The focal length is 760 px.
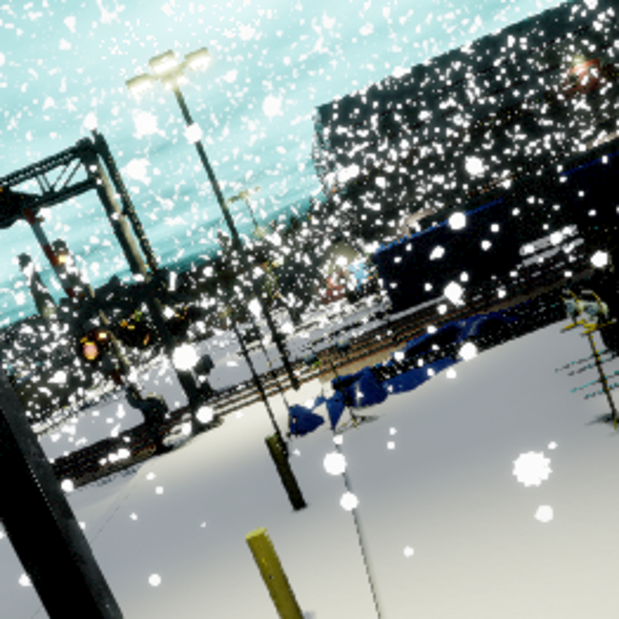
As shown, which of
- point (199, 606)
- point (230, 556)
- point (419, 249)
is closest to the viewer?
point (199, 606)

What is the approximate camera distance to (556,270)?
26.3m

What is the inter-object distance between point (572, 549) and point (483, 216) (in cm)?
1639

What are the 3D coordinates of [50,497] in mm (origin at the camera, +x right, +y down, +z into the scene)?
(-899, 661, 2535)

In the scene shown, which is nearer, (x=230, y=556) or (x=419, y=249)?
(x=230, y=556)

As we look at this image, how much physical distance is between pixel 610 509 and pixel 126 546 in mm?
8310

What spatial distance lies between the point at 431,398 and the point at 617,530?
28.7 feet

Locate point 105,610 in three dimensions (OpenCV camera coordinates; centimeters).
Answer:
(-73, 108, 254)

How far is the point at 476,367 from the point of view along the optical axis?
55.5ft

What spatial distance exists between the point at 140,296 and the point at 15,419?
65.0 feet

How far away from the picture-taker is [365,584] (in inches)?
290

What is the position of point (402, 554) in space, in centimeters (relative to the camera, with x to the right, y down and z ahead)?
(105, 278, 816)

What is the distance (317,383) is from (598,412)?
1297 centimetres

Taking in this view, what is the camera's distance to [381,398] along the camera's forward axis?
675 inches

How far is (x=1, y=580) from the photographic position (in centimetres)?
1480

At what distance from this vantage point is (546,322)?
61.2ft

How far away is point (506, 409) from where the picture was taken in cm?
1247

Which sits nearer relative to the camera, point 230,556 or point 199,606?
point 199,606

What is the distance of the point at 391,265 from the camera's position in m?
22.3

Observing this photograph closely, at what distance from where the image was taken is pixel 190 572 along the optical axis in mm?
9836

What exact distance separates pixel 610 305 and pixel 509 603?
7.06 metres

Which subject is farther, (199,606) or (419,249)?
(419,249)

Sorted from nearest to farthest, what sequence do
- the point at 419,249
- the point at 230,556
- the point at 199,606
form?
the point at 199,606 < the point at 230,556 < the point at 419,249
